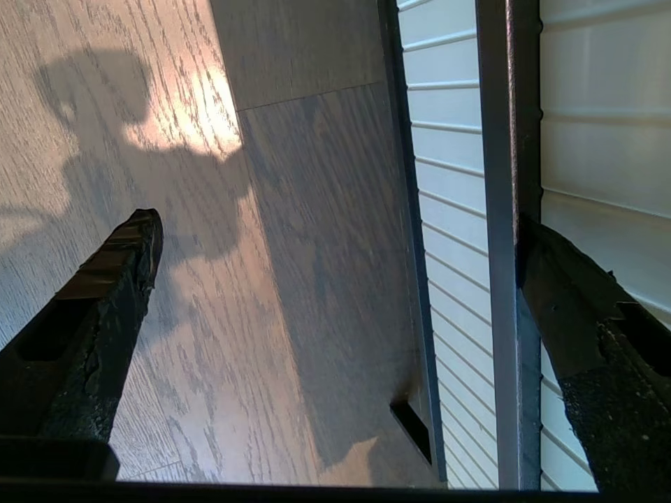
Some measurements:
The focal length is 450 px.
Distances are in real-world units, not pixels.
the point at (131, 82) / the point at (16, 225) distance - 14 cm
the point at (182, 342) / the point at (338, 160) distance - 21 cm
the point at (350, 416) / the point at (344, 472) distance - 8 cm
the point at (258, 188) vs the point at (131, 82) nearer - the point at (131, 82)
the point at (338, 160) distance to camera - 39 cm
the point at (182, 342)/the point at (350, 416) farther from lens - the point at (350, 416)
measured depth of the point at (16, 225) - 32 cm
